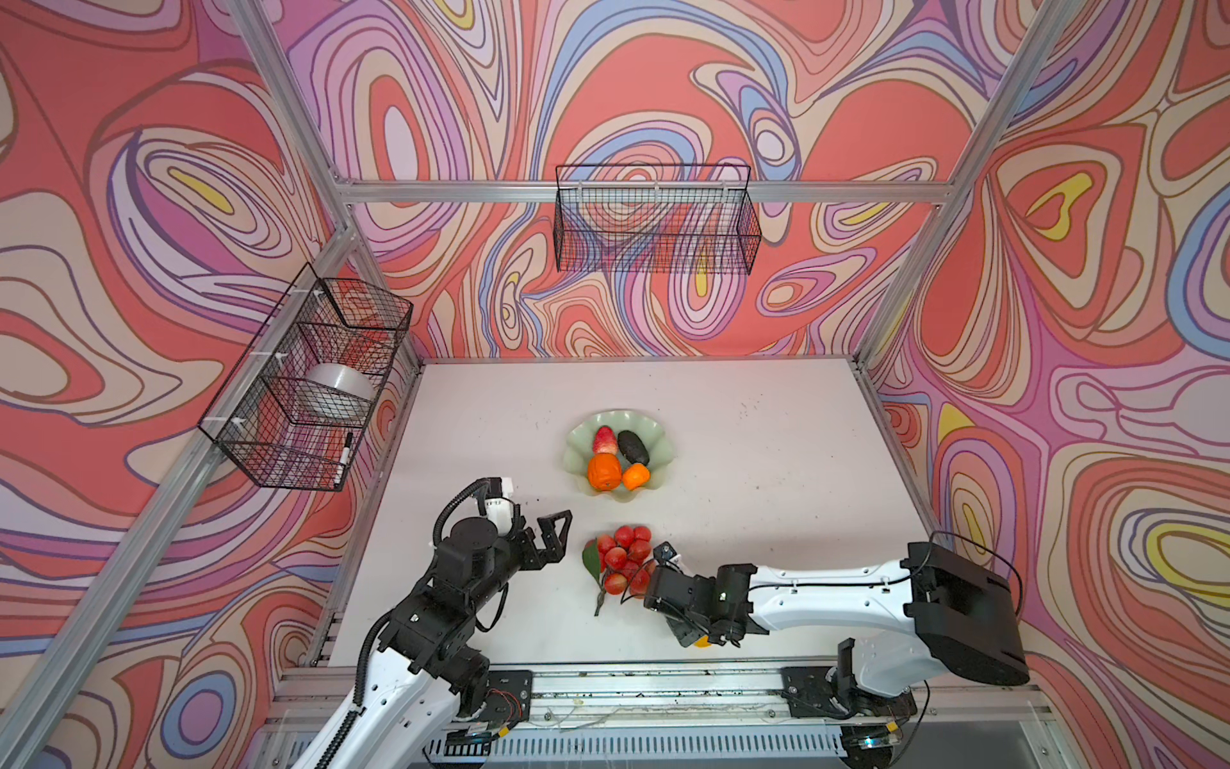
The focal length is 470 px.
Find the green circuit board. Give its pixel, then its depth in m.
(460, 739), 0.715 m
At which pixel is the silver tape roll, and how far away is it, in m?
(332, 383), 0.757 m
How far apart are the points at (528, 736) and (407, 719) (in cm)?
21.9
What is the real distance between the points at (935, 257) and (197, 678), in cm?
145.8
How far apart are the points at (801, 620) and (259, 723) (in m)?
0.81
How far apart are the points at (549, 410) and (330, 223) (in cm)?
58.4
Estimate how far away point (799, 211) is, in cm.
99.1
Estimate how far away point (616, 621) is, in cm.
82.5
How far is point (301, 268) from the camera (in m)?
0.79
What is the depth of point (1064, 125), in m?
0.72
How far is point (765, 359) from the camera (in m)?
1.29
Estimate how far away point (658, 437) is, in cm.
101.9
